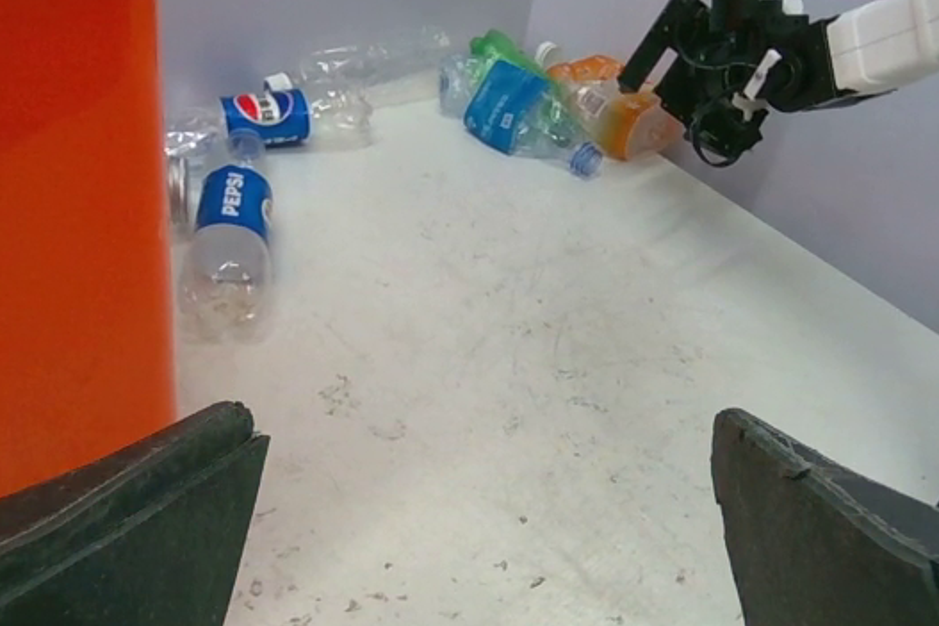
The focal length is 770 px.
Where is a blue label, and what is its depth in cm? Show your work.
Pixel: (514, 90)
Edge pixels: (485, 141), (522, 70)
Size in the image = √((522 − 485)² + (141 − 70)²) = 80 px
True size ≈ 8.6 cm
Depth = focal length × true size / size in the image = 770 × 8.6 / 80 = 82.8 cm
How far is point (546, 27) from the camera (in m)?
1.010
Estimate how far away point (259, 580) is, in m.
0.445
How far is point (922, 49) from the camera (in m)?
0.496
